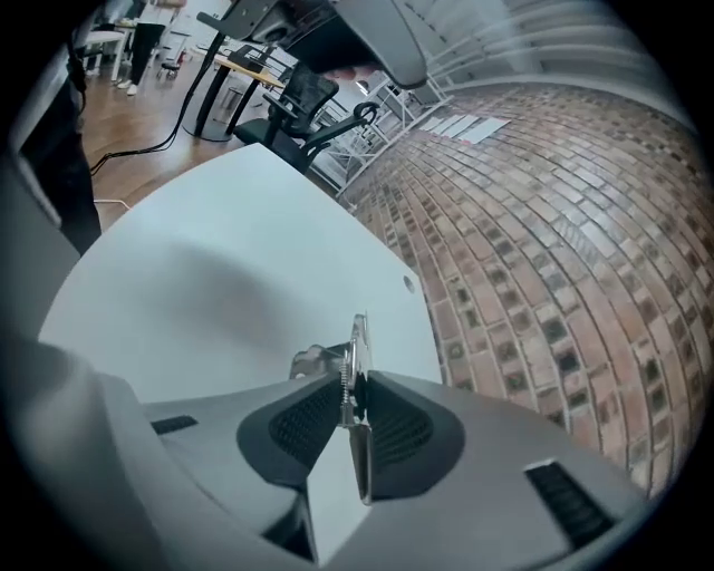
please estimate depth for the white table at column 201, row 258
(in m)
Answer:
0.13 meters
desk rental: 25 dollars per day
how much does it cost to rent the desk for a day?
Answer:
25 dollars
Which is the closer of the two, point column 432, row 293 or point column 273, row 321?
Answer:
Point column 273, row 321
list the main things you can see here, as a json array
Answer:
["gripper", "thin shiny piece", "white table", "brick wall", "office chair", "wooden floor", "black cable", "papers on the wall"]
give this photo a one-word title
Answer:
workspace
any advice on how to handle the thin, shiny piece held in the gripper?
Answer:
grip it gently by its flat sides so it doesn't bend or slip.
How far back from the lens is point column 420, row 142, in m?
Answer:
1.12 meters
